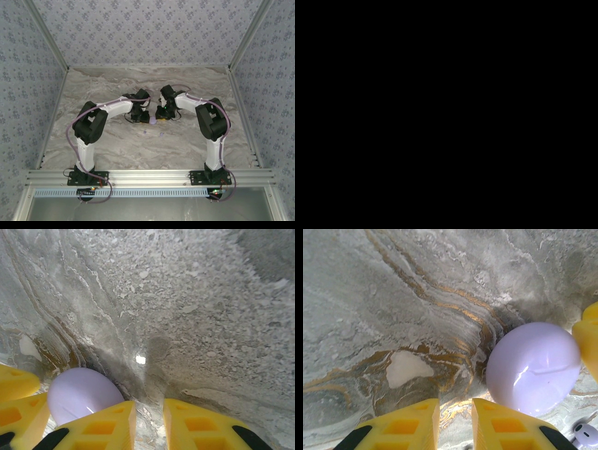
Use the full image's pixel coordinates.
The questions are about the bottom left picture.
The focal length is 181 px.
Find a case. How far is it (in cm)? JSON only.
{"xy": [80, 397], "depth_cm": 8.9}
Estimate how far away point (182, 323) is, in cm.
7.3
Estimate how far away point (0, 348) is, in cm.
14.1
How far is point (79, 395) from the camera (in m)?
0.090
